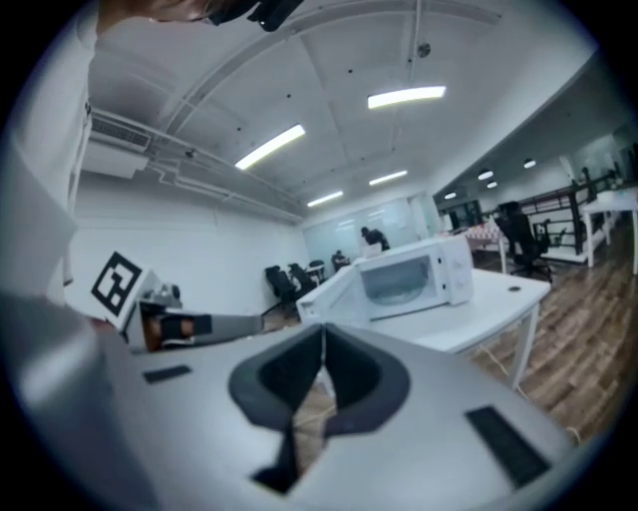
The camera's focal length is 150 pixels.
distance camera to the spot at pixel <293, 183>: 5083 millimeters
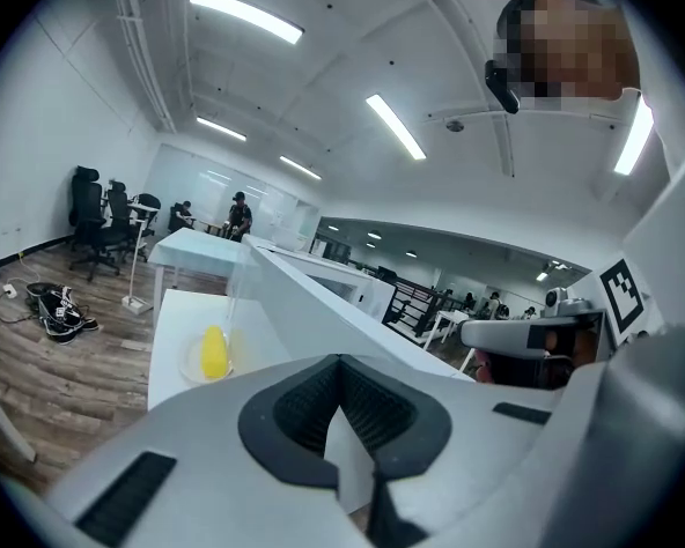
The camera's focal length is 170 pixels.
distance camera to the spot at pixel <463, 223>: 2767 millimeters
